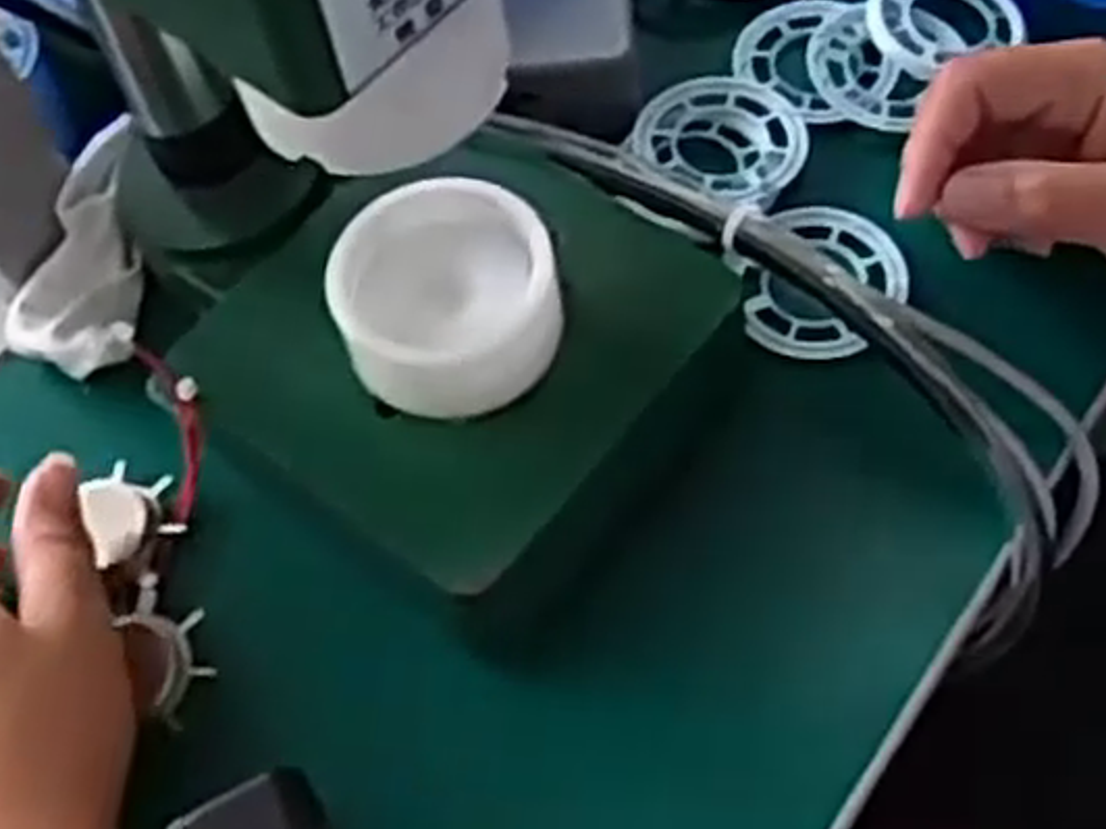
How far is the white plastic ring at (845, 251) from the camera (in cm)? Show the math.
Edge pixels: (743, 284), (911, 284)
Actual size ≈ 5.3 cm
Size in pixels = 911 - 743 = 168 px
Focal length ≈ 1550 px
Distance = focal length * actual size / size in pixels = 1550 * 5.3 / 168 = 48.9 cm
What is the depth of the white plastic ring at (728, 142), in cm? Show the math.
Edge pixels: (645, 103), (802, 172)
Actual size ≈ 5.7 cm
Size in pixels = sqrt((802 - 645)^2 + (172 - 103)^2) = 171 px
Distance = focal length * actual size / size in pixels = 1550 * 5.7 / 171 = 51.7 cm
